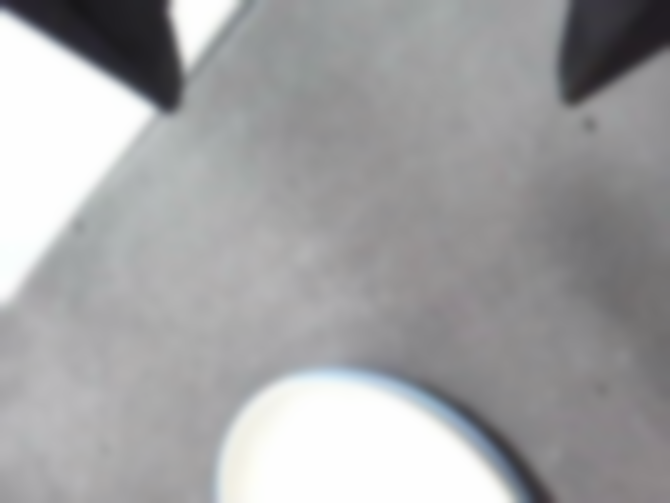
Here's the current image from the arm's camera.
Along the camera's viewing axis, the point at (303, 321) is 38.6 centimetres out.
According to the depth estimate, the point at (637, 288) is 29.6 centimetres from the camera.
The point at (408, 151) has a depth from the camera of 33.1 centimetres.
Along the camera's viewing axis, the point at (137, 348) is 45.2 centimetres out.
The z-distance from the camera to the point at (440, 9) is 30.8 centimetres.
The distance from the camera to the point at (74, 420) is 49.8 centimetres.
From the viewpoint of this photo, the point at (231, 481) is 41.6 centimetres away.
